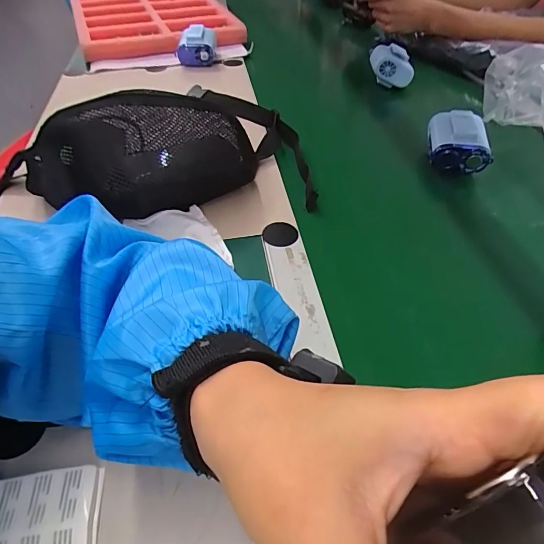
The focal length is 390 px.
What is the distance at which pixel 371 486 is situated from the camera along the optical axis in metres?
0.10

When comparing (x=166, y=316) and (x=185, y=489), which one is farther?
(x=185, y=489)

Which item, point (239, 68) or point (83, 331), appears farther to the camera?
point (239, 68)

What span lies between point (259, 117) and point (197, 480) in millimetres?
499

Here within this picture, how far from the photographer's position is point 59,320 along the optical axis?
9.24 inches

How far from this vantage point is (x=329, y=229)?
2.692ft

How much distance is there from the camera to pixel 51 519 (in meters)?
0.23

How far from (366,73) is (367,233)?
473 mm

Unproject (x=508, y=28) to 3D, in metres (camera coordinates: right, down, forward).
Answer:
(0.484, -0.497, 0.807)

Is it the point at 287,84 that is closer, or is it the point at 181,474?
the point at 181,474

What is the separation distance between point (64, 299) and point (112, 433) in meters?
0.09

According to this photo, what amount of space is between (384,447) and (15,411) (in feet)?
0.79

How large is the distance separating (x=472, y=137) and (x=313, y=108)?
2.360 feet

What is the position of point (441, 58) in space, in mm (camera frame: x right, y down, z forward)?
(337, -423, 783)

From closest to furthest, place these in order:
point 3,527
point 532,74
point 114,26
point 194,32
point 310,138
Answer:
point 3,527 → point 532,74 → point 194,32 → point 114,26 → point 310,138

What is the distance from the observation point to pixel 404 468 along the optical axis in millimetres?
95

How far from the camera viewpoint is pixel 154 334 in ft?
0.59

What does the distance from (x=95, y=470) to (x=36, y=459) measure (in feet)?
0.15

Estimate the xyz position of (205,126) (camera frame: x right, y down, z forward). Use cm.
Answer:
(-7.6, -16.7, 45.3)

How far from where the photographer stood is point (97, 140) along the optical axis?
407mm

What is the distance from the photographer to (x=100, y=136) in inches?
15.97

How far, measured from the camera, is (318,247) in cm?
85.0

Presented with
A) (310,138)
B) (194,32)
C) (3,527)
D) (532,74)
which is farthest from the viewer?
(310,138)
